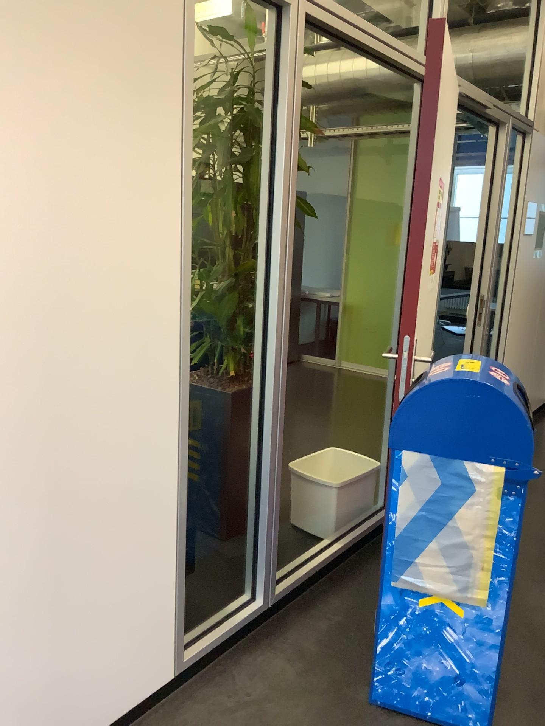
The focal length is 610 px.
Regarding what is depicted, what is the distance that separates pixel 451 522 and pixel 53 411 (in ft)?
3.63

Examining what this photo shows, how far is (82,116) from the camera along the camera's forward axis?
4.32 ft

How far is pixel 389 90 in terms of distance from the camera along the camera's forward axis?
2.58 metres

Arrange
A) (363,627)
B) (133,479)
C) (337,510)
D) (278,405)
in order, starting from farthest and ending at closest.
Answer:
(337,510) → (363,627) → (278,405) → (133,479)

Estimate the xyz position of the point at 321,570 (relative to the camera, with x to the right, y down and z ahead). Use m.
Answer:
(0.21, 0.90, 2.53)

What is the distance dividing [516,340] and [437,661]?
2717mm

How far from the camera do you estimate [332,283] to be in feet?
9.27

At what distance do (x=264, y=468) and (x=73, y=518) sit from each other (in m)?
0.82

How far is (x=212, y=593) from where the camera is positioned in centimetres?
239

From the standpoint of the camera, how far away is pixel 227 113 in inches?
101

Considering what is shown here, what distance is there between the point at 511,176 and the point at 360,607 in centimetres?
287

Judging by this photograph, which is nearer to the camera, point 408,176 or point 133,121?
point 133,121

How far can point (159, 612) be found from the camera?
1.78 meters

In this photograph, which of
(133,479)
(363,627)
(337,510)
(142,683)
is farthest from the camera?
(337,510)

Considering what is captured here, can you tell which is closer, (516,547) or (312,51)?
(516,547)

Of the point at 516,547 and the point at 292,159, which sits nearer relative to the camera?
the point at 292,159

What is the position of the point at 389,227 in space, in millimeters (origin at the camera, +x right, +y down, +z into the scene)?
(534, -583, 2752)

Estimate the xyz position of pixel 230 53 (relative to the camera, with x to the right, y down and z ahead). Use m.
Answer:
(-0.17, -1.23, 2.48)

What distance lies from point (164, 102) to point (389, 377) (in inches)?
68.6

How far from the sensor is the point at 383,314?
2854mm

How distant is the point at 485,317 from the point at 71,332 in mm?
3327

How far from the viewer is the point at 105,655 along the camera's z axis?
1.64 metres

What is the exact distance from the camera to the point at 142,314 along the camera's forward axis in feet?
5.11
